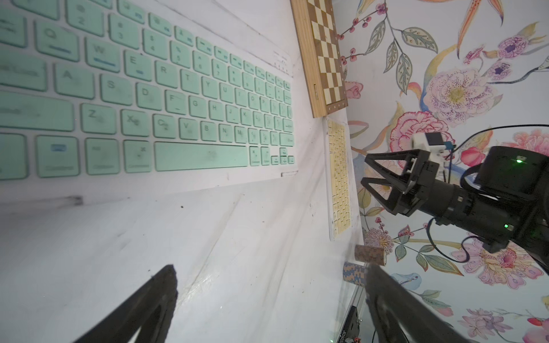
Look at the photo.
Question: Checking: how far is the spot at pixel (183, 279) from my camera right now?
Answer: 16.3 centimetres

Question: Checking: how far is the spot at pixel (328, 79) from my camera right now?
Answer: 35.8 centimetres

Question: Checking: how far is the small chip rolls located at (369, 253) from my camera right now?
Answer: 48.6 centimetres

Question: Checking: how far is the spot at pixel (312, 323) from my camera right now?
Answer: 32.5 centimetres

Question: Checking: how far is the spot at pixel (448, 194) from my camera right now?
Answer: 29.9 centimetres

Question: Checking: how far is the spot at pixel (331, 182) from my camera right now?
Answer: 40.4 centimetres

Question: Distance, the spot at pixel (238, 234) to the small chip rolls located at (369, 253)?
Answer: 41.8 centimetres

